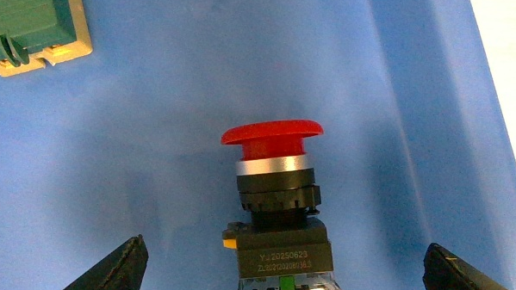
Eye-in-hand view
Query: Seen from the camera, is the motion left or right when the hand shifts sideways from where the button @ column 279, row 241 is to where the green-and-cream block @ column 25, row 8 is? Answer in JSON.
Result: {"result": "left"}
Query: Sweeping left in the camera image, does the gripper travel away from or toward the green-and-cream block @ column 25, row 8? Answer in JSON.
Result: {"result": "toward"}
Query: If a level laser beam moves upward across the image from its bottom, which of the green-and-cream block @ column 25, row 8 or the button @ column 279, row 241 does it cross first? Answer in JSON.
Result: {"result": "the button"}
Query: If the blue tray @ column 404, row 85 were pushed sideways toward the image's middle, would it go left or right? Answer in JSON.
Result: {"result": "left"}
